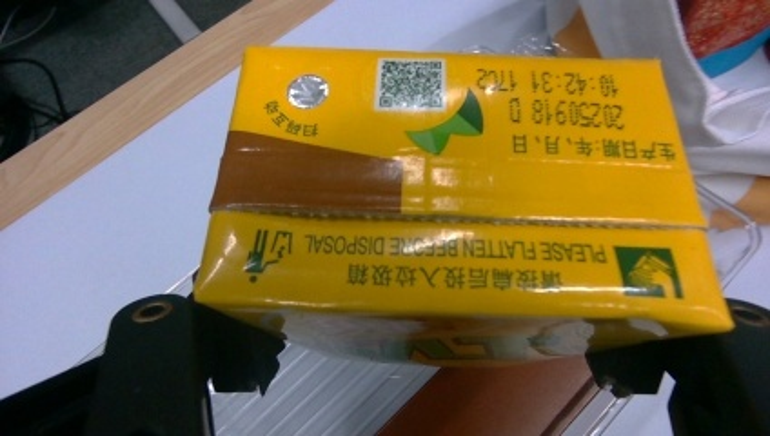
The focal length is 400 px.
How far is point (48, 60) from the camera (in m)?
1.363
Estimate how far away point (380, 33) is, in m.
0.330
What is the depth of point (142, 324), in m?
0.069
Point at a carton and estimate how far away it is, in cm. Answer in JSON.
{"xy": [454, 198], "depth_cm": 6.7}
